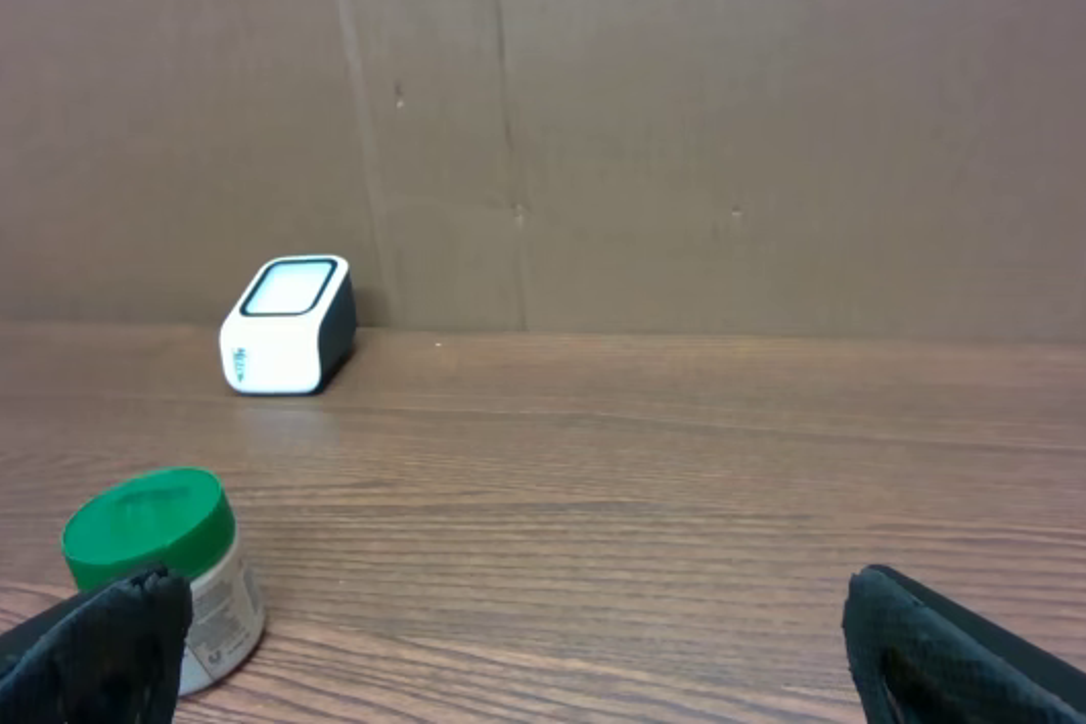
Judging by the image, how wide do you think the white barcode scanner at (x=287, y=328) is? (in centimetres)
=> 11 centimetres
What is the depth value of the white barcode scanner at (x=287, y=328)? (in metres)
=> 0.55 metres
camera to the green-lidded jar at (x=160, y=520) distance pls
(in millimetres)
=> 285 millimetres
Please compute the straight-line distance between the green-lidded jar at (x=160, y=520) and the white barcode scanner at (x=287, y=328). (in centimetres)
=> 28 centimetres
